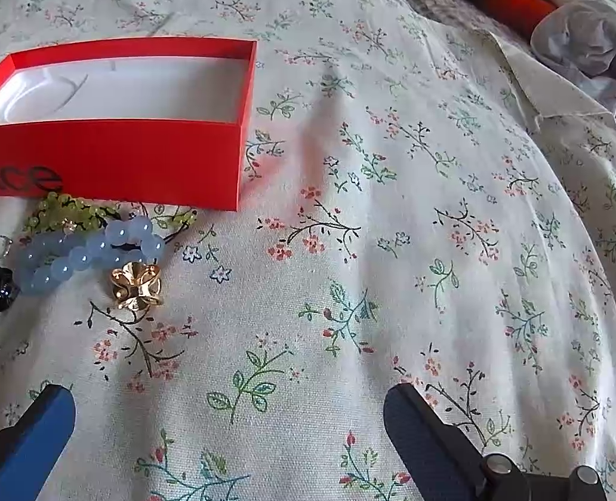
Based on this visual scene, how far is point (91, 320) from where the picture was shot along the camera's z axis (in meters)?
0.142

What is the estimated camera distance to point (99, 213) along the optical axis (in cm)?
16.7

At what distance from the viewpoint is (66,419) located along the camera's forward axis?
0.080 metres

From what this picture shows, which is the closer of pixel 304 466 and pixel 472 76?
pixel 304 466

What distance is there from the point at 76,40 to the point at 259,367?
15.27 inches

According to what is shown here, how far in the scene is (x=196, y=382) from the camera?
0.138 metres

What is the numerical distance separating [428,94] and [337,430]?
312 millimetres

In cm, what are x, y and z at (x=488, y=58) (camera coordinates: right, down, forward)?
(26.2, -26.3, 41.3)

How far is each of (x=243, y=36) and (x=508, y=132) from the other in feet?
0.935

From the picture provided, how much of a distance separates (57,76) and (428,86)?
340mm

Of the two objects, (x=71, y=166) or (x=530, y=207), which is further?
(x=530, y=207)

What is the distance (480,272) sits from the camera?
0.219 metres

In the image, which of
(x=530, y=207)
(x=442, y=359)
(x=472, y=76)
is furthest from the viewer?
(x=472, y=76)

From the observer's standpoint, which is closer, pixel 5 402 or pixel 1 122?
pixel 5 402

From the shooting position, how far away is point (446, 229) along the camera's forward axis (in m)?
0.231

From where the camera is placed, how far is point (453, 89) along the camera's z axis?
0.383 meters

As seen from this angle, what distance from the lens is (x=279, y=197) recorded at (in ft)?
0.683

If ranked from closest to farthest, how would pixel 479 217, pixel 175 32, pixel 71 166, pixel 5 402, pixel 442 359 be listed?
pixel 5 402 < pixel 71 166 < pixel 442 359 < pixel 479 217 < pixel 175 32

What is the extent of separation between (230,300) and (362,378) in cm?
7.3

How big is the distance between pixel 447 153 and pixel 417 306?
0.495 ft

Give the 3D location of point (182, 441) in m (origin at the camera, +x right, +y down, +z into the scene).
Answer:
(-0.047, 0.075, 0.123)

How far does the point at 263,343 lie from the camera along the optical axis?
161mm

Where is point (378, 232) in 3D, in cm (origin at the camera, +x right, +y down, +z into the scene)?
(4.2, -1.1, 21.8)
